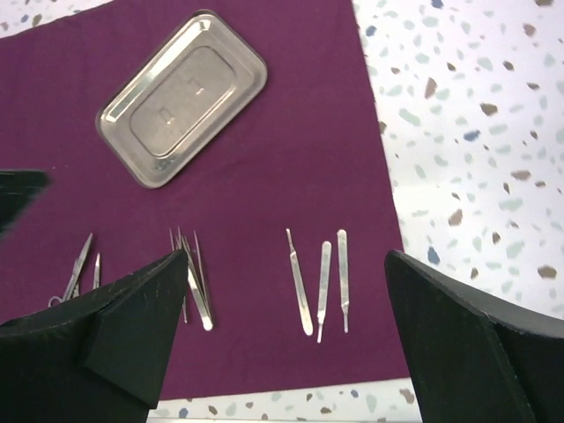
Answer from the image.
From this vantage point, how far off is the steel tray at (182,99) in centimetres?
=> 50.2 centimeters
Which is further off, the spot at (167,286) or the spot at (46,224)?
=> The spot at (46,224)
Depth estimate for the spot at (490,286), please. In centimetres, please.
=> 40.1 centimeters
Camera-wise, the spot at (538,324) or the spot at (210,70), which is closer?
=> The spot at (538,324)
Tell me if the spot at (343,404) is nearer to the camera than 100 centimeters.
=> Yes
